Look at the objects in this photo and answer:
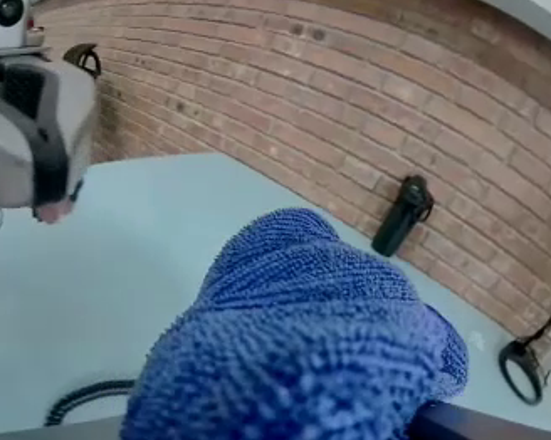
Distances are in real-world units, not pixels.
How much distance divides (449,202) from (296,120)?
47.9 centimetres

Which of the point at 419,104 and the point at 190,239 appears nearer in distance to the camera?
the point at 190,239

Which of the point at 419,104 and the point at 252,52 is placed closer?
the point at 419,104

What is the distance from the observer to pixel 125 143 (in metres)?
1.23

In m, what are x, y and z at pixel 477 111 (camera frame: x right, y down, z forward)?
(0.461, -0.277, 0.473)

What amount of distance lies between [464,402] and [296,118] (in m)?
0.78

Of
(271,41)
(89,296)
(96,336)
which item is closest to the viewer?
(96,336)

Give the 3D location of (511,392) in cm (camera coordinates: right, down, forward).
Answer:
(45.7, 32.7, 29.3)

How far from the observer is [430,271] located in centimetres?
59.8

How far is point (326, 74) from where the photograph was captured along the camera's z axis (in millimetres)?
659

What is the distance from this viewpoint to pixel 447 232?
559 mm

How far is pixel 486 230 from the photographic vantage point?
504 mm

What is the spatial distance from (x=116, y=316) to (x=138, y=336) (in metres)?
0.04

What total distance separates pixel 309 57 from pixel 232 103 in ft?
0.97

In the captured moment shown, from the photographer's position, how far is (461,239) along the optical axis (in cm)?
54.2

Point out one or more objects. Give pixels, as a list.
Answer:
- bunched blue microfibre cloth (284, 371)

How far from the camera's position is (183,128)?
0.98 metres

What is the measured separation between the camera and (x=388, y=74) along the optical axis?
0.57m
